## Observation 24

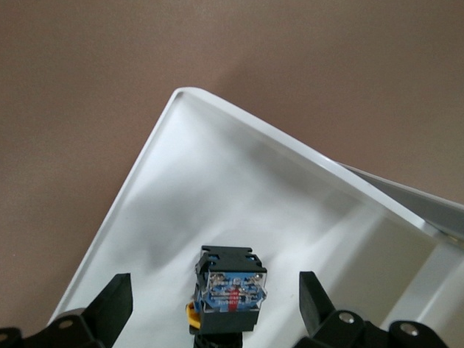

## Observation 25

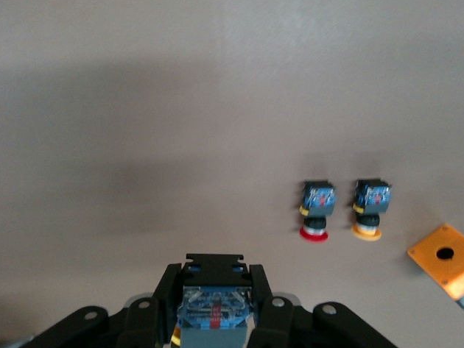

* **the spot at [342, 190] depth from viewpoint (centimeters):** 38
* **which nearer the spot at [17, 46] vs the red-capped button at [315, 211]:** spot at [17, 46]
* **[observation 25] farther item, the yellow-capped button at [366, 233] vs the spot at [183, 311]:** yellow-capped button at [366, 233]
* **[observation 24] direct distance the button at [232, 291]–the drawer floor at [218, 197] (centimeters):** 5
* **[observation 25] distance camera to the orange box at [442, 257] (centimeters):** 39
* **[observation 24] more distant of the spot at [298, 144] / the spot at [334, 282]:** spot at [334, 282]
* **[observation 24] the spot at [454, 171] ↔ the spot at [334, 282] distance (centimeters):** 23
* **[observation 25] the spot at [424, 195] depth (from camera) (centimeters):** 39
